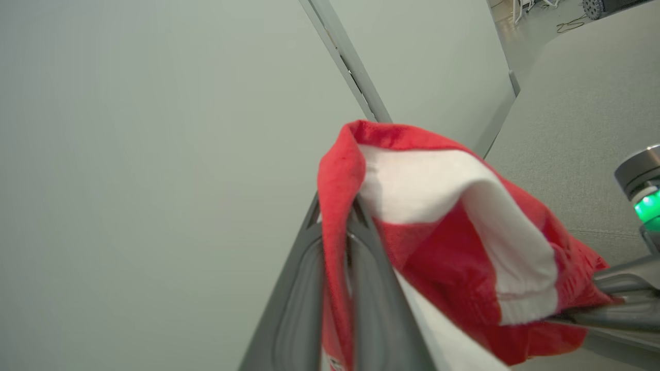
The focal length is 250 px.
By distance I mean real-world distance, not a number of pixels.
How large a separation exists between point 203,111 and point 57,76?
19.8cm

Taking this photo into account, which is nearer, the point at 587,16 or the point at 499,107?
the point at 499,107

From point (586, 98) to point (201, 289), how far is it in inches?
37.20

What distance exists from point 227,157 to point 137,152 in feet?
0.46

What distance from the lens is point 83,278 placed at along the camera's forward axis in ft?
1.15

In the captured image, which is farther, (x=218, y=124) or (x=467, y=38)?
(x=467, y=38)

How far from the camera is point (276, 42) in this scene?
1.733ft

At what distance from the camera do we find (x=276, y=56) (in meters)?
0.53

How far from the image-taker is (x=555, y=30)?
2.23 meters

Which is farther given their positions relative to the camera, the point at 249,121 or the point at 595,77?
the point at 595,77

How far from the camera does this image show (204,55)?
1.462 ft

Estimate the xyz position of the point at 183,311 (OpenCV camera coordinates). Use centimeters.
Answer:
(-26.7, 24.7, 43.6)

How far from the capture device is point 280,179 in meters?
0.55

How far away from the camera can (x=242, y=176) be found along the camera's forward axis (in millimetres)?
494

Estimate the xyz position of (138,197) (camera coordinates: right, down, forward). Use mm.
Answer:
(-312, 37, 391)

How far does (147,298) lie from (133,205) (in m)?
0.16

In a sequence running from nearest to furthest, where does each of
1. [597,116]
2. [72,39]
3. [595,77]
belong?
1. [72,39]
2. [597,116]
3. [595,77]

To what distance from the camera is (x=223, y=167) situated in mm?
471

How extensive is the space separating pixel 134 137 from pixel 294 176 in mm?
299

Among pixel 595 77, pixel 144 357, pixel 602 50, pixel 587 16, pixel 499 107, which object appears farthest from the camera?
pixel 587 16

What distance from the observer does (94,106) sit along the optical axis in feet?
1.16

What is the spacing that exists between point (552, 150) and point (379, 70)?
0.46 metres

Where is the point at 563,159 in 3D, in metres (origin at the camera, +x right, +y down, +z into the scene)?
(0.450, -0.028, 0.474)
